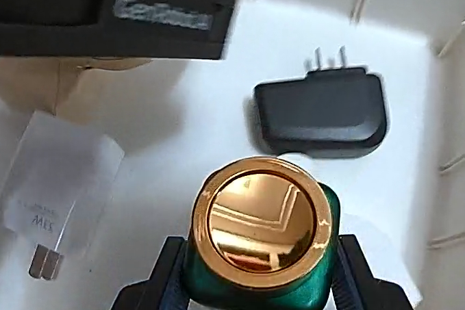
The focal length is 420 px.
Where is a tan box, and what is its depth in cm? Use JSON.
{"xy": [65, 83], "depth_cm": 18.1}
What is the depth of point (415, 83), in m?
0.211
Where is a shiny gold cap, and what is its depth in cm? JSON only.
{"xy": [264, 224], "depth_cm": 9.2}
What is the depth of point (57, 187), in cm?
16.1
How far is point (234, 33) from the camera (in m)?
0.218
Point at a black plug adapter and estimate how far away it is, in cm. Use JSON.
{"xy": [322, 114], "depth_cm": 17.9}
